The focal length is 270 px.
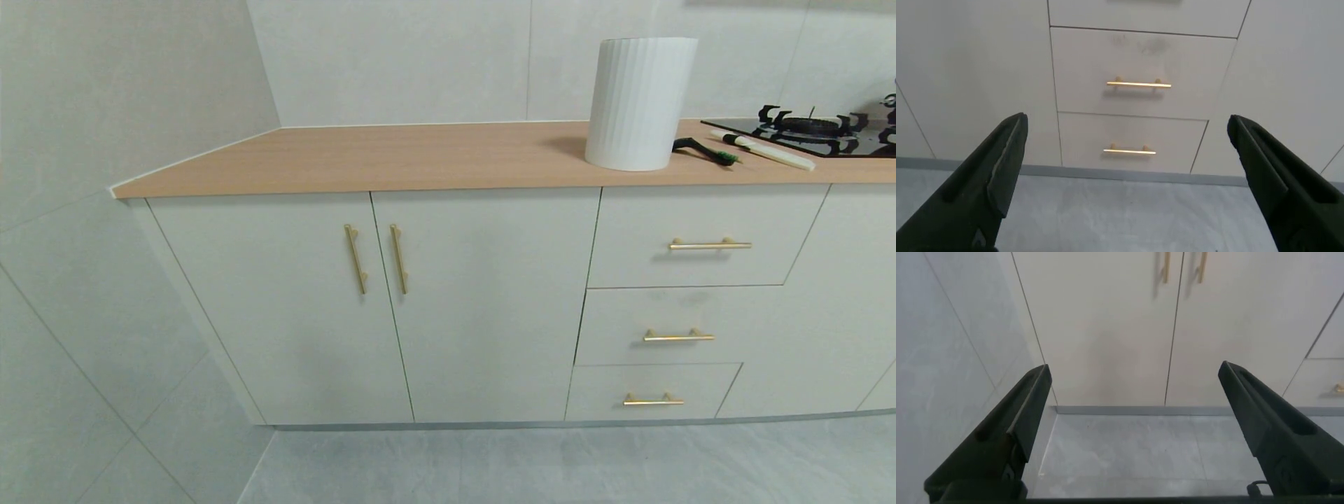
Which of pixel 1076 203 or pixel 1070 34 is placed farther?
pixel 1076 203

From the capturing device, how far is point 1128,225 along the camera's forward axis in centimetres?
75.9

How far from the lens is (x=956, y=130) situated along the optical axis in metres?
0.76

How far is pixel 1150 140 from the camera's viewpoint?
78.5 centimetres

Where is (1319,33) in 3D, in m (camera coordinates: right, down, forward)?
(0.428, -0.199, 0.587)

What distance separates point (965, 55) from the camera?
602 millimetres

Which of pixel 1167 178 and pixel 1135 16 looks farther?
pixel 1167 178

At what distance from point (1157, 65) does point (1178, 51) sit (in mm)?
55

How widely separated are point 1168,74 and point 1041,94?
1.035ft

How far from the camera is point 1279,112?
28.63 inches

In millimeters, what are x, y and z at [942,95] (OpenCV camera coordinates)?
(-462, -80, 674)

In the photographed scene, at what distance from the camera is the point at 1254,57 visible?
62.1 cm

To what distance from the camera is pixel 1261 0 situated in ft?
1.77

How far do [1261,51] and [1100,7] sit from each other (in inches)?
14.63

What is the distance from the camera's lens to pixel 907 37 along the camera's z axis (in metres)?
0.57

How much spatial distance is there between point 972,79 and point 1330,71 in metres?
0.86

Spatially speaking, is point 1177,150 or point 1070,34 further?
point 1177,150

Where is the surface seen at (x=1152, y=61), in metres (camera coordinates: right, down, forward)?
(0.073, -0.148, 0.622)

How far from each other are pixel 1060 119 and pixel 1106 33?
0.27 m

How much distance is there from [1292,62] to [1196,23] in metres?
0.26

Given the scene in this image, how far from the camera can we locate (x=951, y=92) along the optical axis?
0.67 metres
